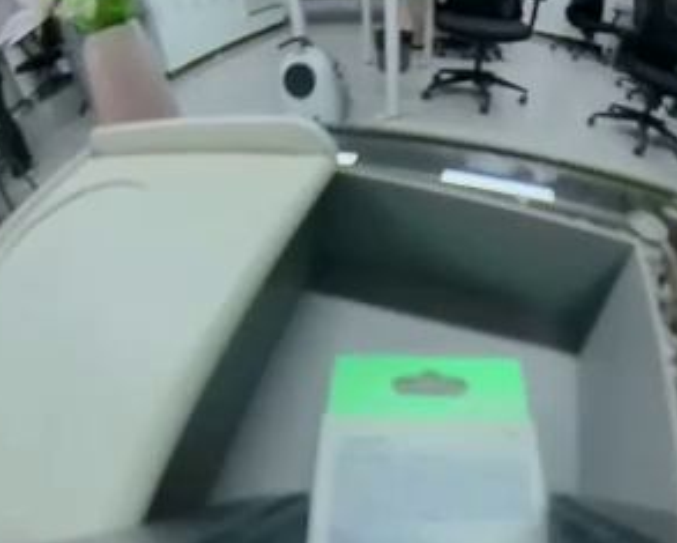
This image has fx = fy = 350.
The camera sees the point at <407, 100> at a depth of 2.19m.
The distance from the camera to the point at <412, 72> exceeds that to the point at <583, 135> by 0.88m.
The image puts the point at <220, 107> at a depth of 2.54m.
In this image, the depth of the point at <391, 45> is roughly 1.58m.
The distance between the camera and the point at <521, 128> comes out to 1.81m.
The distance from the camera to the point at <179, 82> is 3.34m.
